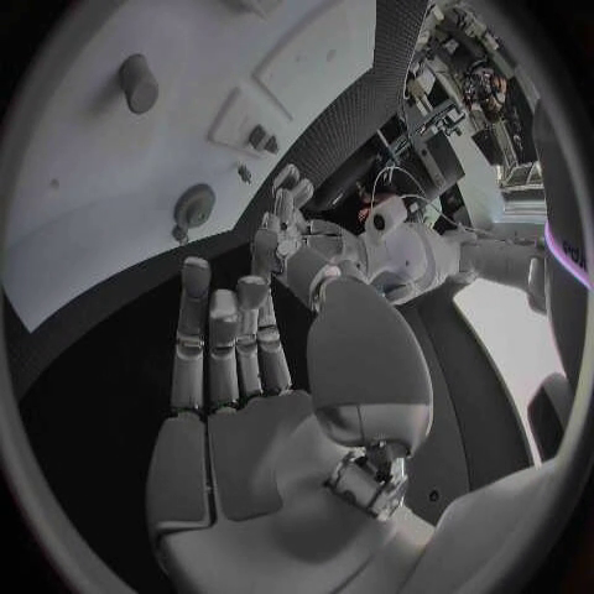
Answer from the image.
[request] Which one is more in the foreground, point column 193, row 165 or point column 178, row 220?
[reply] Point column 193, row 165.
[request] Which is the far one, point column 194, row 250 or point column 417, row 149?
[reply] Point column 417, row 149.
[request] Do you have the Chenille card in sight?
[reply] No.
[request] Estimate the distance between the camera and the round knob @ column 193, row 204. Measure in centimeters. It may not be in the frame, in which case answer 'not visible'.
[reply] ~17.7 cm.
